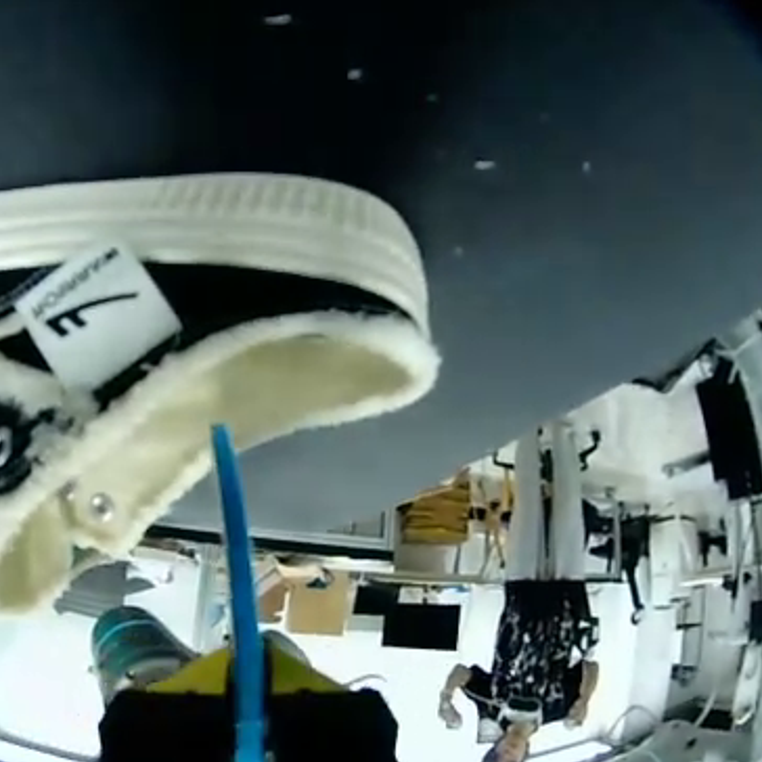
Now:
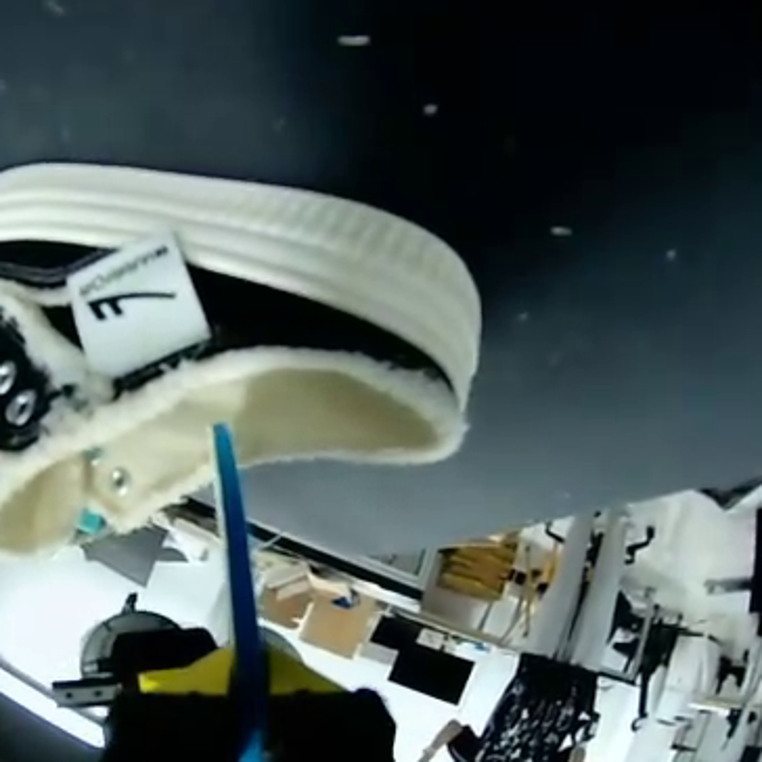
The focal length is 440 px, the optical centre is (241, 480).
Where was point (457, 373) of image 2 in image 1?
[418, 311]
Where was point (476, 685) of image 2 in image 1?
[468, 626]
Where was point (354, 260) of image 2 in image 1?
[302, 226]
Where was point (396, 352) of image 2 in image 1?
[361, 303]
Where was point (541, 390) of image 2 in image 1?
[484, 316]
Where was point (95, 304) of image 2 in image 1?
[53, 322]
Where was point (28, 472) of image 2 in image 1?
[25, 511]
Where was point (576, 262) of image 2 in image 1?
[501, 190]
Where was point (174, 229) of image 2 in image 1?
[117, 232]
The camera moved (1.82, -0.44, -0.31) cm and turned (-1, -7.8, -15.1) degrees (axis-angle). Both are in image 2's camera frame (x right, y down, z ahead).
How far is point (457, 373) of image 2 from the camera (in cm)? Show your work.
In image 1: (418, 311)
Lens distortion: too large to triangulate
Depth by eye ≈ 10.9 cm
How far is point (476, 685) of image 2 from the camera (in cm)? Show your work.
In image 1: (468, 626)
Lens distortion: too large to triangulate
Depth by eye ≈ 280.8 cm
